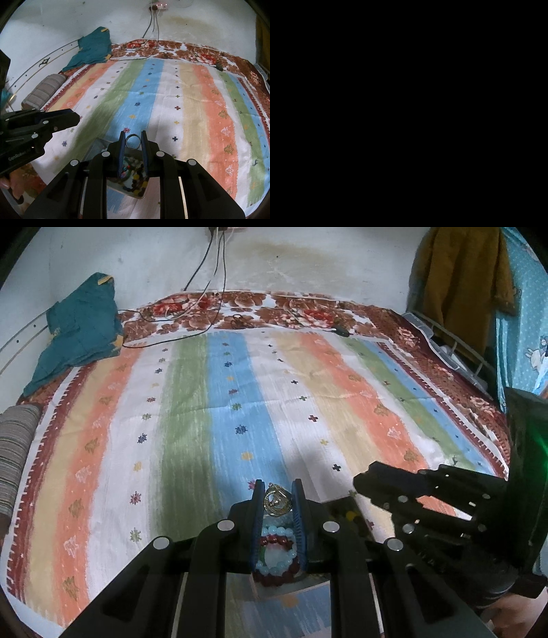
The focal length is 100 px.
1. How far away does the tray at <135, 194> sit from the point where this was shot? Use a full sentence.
The estimated depth of the tray at <135, 194> from the camera is 17.0 cm.
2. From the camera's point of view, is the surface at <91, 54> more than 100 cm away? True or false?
false
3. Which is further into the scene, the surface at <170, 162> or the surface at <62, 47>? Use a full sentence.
Of the surface at <170, 162> and the surface at <62, 47>, the more remote from the camera is the surface at <62, 47>.
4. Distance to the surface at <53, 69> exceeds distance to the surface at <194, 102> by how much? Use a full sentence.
The extra depth of the surface at <53, 69> over the surface at <194, 102> is 39.6 cm.
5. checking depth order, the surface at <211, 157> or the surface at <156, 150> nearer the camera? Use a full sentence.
Weighing the surface at <211, 157> against the surface at <156, 150> for camera distance, the nearer is the surface at <156, 150>.
